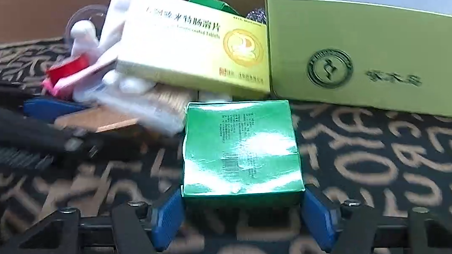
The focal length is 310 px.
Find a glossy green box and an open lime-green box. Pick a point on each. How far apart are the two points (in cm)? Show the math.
Glossy green box: pixel (242, 154), depth ≈ 13.9 cm
Open lime-green box: pixel (414, 57), depth ≈ 20.1 cm
Difference in the image plane ≈ 13.9 cm
Depth difference = 20.1 - 13.9 = 6.2 cm
Total distance = √(difference in the image plane² + depth difference²) = √(13.9² + 6.2²) = 15.2 cm
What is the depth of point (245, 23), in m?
0.254
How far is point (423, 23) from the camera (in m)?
0.183
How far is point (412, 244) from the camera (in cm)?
6.7
